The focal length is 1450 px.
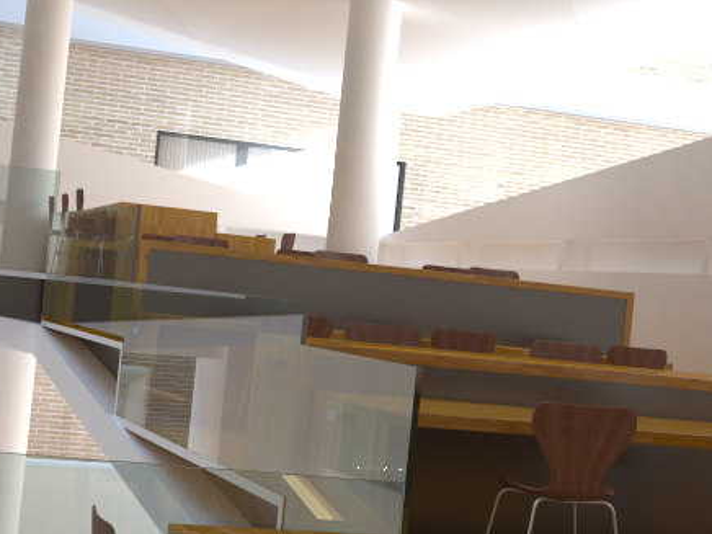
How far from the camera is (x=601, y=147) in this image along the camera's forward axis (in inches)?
465

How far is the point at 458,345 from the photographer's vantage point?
8179mm

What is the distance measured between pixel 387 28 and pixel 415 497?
21.6ft

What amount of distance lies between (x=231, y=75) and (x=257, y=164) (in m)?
1.01

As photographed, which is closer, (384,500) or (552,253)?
(384,500)

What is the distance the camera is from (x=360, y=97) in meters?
11.7

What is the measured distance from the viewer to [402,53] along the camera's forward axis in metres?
13.7

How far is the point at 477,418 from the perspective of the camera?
16.7 feet

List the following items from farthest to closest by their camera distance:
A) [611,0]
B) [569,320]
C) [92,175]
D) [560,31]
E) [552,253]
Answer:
[92,175]
[552,253]
[560,31]
[611,0]
[569,320]

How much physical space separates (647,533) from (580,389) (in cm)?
67

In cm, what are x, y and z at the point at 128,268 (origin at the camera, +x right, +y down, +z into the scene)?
(-133, 1, 837)

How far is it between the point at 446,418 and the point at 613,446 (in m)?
0.57

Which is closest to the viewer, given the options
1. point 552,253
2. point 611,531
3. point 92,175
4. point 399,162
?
point 611,531

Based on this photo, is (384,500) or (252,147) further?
(252,147)

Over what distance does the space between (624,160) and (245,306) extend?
5.79 meters

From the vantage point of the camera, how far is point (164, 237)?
9.95 m

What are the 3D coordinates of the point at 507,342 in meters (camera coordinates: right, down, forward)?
(0.94, 0.47, 9.06)

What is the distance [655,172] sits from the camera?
10.7 meters

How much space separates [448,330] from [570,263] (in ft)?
13.4

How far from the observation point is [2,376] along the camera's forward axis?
13117mm

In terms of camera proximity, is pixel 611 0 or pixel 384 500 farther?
pixel 611 0

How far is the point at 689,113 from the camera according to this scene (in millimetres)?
10587

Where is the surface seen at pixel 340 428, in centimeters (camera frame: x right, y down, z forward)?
(-6, 58, 522)
